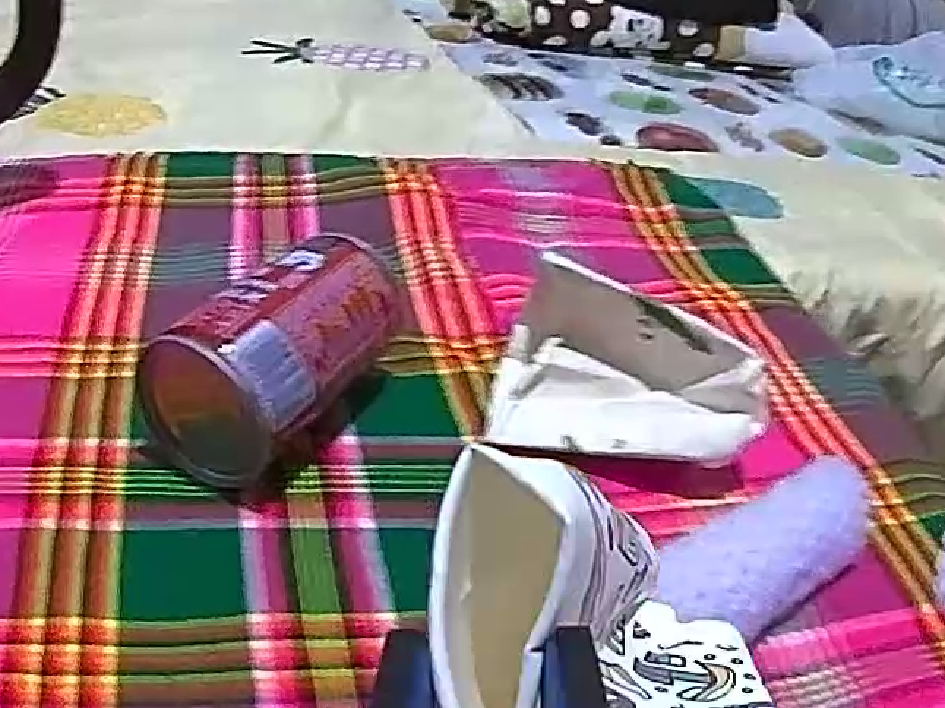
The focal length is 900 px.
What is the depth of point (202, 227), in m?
0.391
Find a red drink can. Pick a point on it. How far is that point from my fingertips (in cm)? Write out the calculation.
Where the fingertips would meet: pixel (481, 659), depth ≈ 13.1 cm
Red drink can: pixel (231, 382), depth ≈ 24.0 cm
Ahead = object depth − fingertip depth = 24.0 − 13.1 = 10.9 cm
Right of the fingertips ≈ -6.8 cm
Down from the fingertips ≈ -4.6 cm
Total distance = √(ahead² + right² + down²) = √(10.9² + (-6.8)² + (-4.6)²) = 13.6 cm
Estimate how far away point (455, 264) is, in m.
0.390
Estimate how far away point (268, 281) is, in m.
0.270
